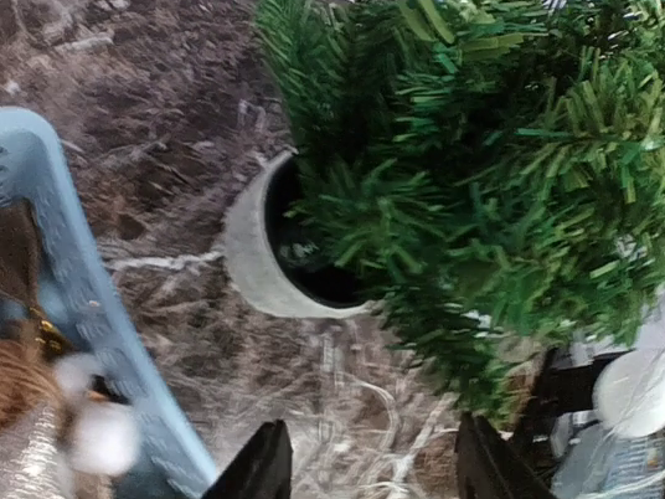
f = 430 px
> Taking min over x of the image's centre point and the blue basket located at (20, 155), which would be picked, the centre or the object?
the object
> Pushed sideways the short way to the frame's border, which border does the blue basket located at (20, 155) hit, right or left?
left
